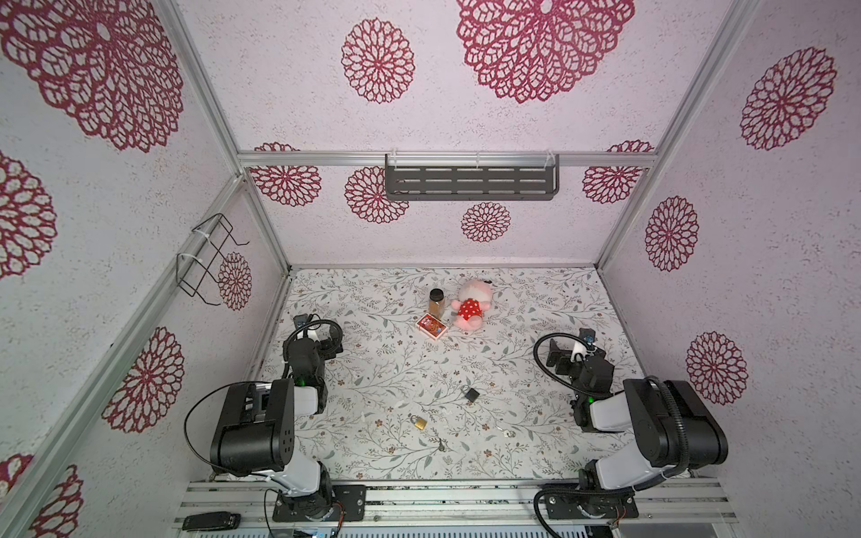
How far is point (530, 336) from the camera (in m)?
1.05
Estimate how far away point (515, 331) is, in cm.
106.2
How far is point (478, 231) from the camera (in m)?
1.18
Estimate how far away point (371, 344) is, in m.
1.03
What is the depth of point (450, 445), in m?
0.84
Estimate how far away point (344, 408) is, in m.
0.90
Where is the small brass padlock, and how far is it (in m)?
(420, 423), 0.862 m
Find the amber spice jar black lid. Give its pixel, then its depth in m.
(436, 301), 1.022 m
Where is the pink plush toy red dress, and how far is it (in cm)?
(476, 297), 106.3 cm
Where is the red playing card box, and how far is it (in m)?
(430, 323), 1.051 m
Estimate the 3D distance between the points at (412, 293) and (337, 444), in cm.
52.9
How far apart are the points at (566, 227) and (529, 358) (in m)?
0.49
